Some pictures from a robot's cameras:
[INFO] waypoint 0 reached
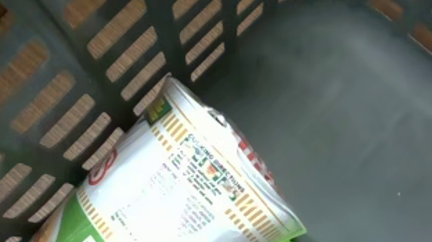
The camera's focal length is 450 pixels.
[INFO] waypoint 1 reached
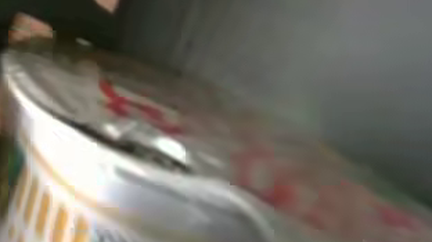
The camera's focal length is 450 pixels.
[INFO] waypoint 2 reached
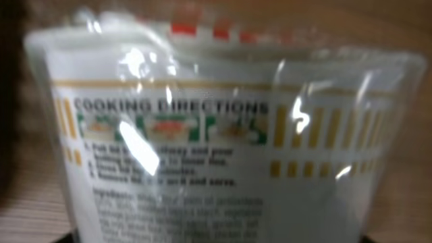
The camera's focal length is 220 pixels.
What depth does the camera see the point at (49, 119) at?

I'd estimate 27.5 centimeters.

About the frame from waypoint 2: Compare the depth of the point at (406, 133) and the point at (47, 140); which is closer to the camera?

The point at (47, 140) is the nearer one.

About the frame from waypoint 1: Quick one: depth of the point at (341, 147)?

Close to 13.9 centimeters.

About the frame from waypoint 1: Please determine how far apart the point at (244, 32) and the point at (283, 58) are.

Approximately 1.4 centimeters.

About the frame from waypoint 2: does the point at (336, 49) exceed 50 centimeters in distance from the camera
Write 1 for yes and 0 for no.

0

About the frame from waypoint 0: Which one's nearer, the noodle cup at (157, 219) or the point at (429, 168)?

Going with the noodle cup at (157, 219).

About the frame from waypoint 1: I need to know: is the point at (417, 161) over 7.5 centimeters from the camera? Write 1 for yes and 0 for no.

1

